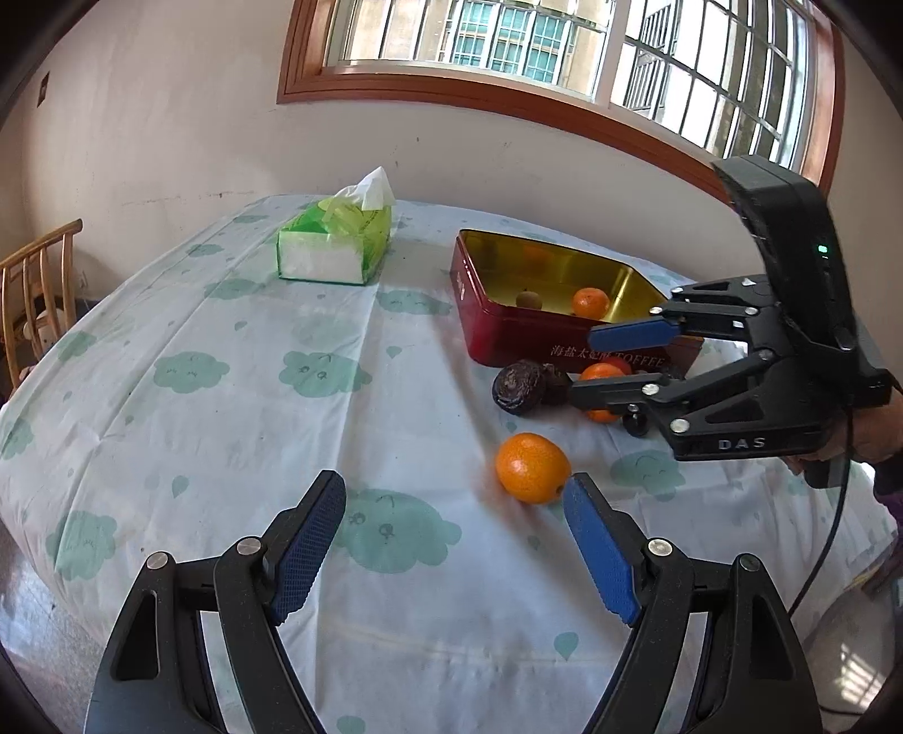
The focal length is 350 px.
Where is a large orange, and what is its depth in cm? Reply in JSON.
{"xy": [532, 467], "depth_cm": 16.5}
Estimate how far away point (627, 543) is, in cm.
7.4
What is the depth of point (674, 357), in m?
0.278
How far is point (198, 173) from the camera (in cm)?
65.5
